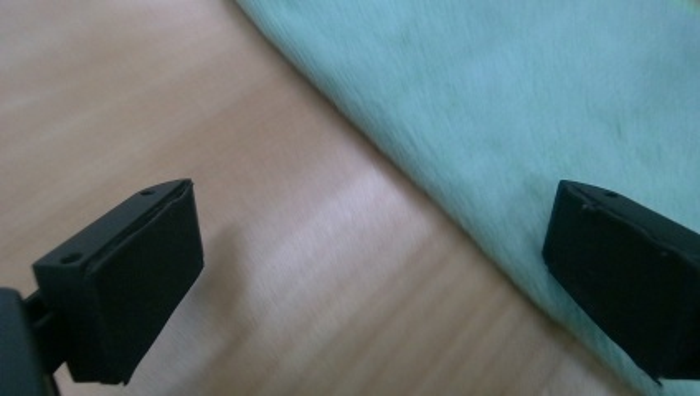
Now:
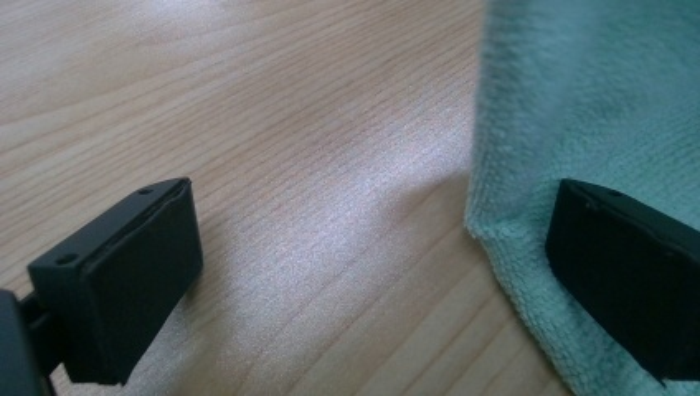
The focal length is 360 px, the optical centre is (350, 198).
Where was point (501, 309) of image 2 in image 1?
[456, 237]
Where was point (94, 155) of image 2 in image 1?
[101, 120]
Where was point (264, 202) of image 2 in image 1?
[251, 155]
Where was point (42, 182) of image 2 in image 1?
[56, 144]
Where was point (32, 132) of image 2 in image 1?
[44, 102]
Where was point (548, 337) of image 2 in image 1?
[495, 257]
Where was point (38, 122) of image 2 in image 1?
[49, 93]
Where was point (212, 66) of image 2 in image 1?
[201, 40]
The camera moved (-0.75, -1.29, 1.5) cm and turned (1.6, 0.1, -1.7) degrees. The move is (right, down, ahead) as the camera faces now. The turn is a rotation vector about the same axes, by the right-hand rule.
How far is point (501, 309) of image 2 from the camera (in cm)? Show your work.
Same point in image 1: (456, 237)
Lens distortion: small
With the camera's turn undone = (456, 237) rotated by (-1.6, -0.1, 1.7) degrees = (454, 250)
Shift in y = 250 − 309 = -59 px
Pixels from centre = 250 − 198 = 52 px
Depth = (focal length × move down − pixels from centre × move ahead) ÷ shift = (360 × (-1.29) − 52 × 1.5) ÷ (-59) = (-464.4 − 78) ÷ (-59) = -542.4 ÷ (-59) = 9.2 cm
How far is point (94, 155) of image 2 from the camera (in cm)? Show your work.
Same point in image 1: (101, 120)
Lens distortion: small
With the camera's turn undone = (101, 120) rotated by (-1.6, -0.1, 1.7) degrees = (104, 123)
Shift in y = 123 − 155 = -32 px
Pixels from centre = 123 − 198 = -75 px
Depth = (focal length × move down − pixels from centre × move ahead) ÷ shift = (360 × (-1.29) − (-75) × 1.5) ÷ (-32) = (-464.4 − (-112.5)) ÷ (-32) = -351.9 ÷ (-32) = 11.0 cm
